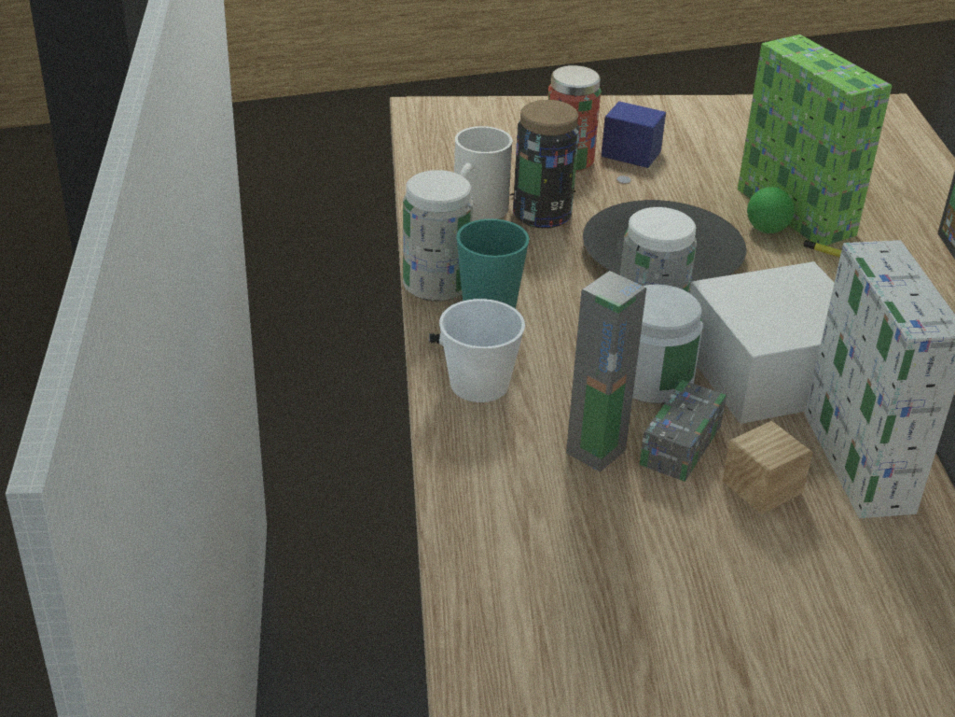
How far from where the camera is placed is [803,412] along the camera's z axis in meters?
1.396

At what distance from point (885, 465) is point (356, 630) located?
1.228m

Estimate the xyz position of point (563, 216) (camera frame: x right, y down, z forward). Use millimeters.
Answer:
(106, -175, 1664)

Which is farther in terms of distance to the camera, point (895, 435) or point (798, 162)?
point (798, 162)

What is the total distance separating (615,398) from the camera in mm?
1267

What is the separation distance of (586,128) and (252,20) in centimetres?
216.7

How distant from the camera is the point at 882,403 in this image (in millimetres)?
1204

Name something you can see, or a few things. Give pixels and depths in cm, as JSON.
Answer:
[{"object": "box", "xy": [882, 377], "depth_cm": 120.1}]

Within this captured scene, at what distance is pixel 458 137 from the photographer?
1658 mm

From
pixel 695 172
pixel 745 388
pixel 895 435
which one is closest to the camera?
pixel 895 435

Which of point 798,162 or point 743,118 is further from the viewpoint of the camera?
point 743,118

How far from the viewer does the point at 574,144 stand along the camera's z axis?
161.5 centimetres

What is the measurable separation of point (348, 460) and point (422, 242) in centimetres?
117.7

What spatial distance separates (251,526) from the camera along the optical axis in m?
2.116

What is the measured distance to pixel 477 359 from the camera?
134.7 cm

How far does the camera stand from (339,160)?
3.555 metres

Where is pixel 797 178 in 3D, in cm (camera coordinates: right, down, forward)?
(39.1, -21.9, 165.5)

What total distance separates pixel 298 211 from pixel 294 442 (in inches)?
34.67
